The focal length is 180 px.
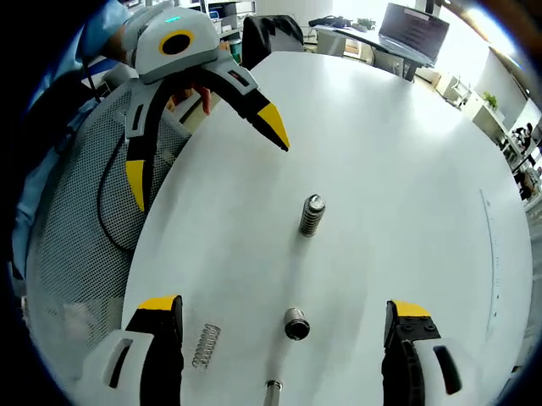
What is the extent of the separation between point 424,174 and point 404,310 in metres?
0.237

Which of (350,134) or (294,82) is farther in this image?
(294,82)

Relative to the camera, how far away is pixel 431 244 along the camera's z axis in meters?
0.163

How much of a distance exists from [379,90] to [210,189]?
43.7 centimetres

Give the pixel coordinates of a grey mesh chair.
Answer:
(77,255)

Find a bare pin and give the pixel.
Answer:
(273, 388)

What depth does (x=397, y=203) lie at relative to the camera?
0.186m

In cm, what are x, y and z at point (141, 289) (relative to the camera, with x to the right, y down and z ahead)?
(-16.2, 8.7, 15.2)

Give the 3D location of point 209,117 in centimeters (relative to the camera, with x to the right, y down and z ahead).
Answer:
(-11.9, -16.8, 25.7)

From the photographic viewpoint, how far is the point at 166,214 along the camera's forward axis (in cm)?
18.9

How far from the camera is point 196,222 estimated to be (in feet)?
0.602

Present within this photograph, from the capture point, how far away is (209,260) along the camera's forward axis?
6.58 inches

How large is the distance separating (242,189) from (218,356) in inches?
7.20

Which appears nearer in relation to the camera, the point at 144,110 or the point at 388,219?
the point at 144,110

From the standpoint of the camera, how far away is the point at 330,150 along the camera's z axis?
8.60 inches

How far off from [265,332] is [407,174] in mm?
264

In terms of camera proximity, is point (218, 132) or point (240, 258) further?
point (218, 132)

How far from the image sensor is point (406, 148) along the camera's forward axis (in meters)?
0.224

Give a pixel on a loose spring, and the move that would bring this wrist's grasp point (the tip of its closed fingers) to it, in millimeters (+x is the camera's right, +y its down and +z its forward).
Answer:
[205, 345], offset (-74, 61, 1)

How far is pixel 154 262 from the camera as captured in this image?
165mm
